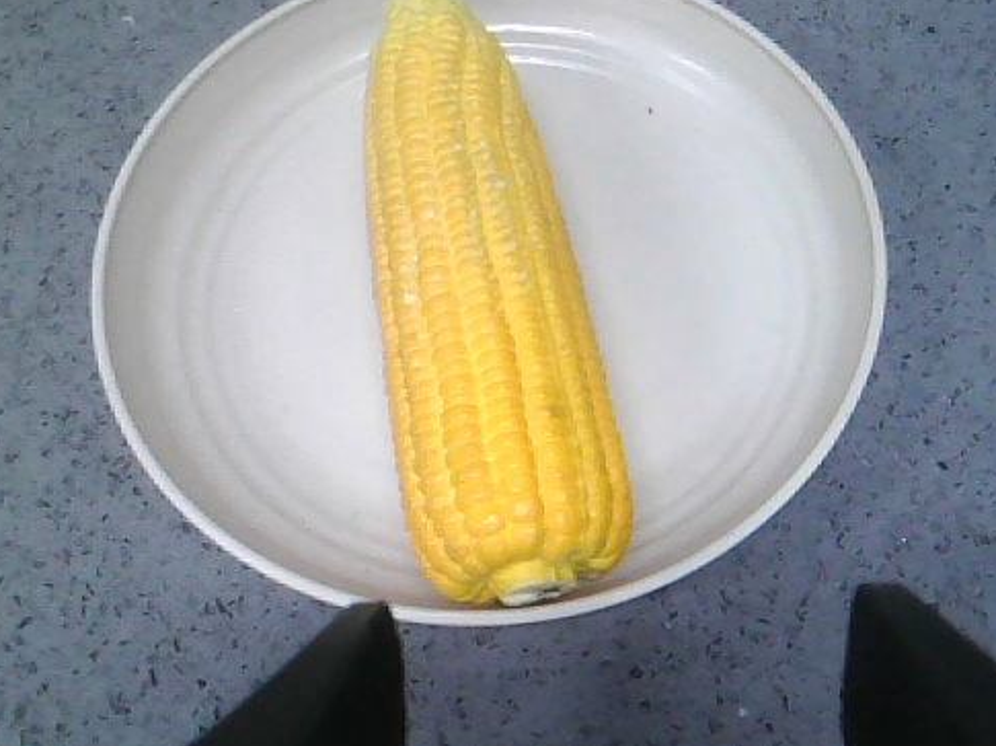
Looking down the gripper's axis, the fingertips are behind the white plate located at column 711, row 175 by 19 cm.
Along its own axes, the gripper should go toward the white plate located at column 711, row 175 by 3 cm right and 3 cm up.
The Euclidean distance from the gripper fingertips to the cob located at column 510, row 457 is 9 cm.
